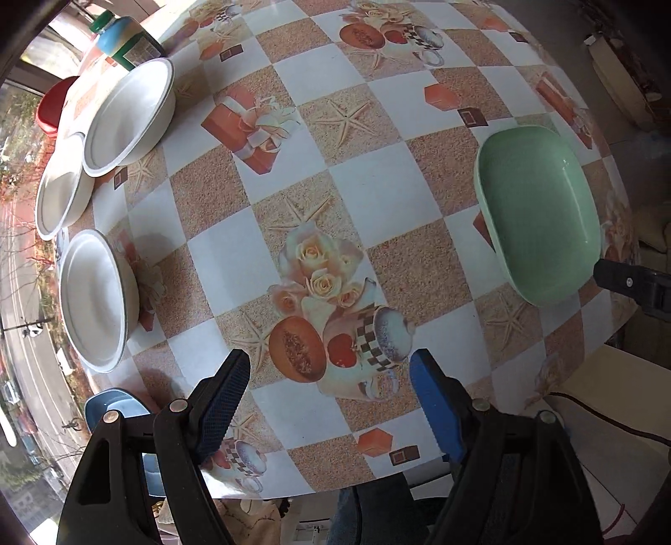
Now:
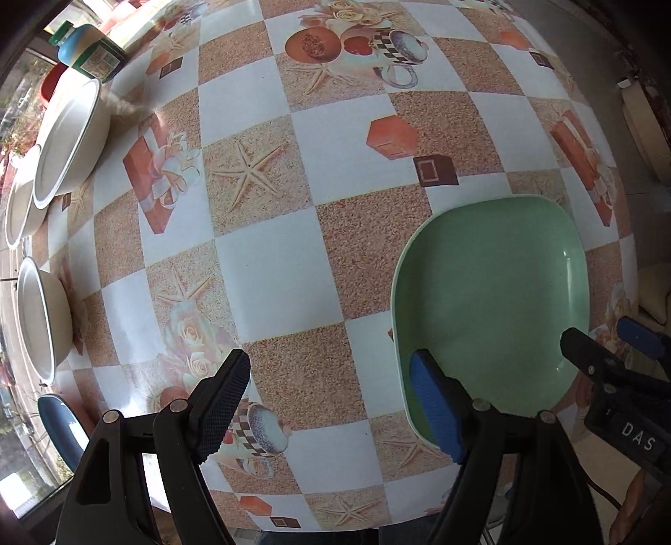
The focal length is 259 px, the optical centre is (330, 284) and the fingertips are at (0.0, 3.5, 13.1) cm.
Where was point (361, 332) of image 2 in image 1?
[455, 226]
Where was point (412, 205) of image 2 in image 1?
[465, 138]
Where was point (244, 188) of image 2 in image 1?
[346, 131]
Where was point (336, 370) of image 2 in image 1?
[445, 258]
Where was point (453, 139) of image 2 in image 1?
[477, 98]
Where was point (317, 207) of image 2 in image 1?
[406, 141]
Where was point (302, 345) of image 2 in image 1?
[417, 240]
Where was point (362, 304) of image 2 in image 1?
[452, 204]
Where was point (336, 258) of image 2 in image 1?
[428, 173]
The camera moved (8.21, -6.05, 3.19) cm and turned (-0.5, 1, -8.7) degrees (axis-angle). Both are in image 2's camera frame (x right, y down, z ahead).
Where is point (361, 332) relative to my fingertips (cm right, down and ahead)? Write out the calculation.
Match in image 1: (455, 226)
Lens distortion: too large to triangulate
Depth ≈ 14.9 cm
Right of the camera = (x - centre x) * depth / focal length = (361 - 330) * 14.9 / 259 = 1.8 cm
Down from the camera = (y - centre y) * depth / focal length = (332 - 284) * 14.9 / 259 = 2.8 cm
Offset = (right, down, depth) - fingertips = (1.8, 2.8, 14.9) - (0.0, 3.5, 13.1) = (1.8, -0.7, 1.8) cm
Between the fingers? no
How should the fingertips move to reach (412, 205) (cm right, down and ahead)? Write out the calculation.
Match in image 1: (465, 138)
Lens distortion: too large to triangulate
Depth ≈ 14.3 cm
Right of the camera ≈ 4.9 cm
Down from the camera ≈ -4.7 cm
Offset = (right, down, depth) - fingertips = (4.9, -4.7, 14.3) - (0.0, 3.5, 13.1) = (4.9, -8.2, 1.2) cm
Between the fingers? no
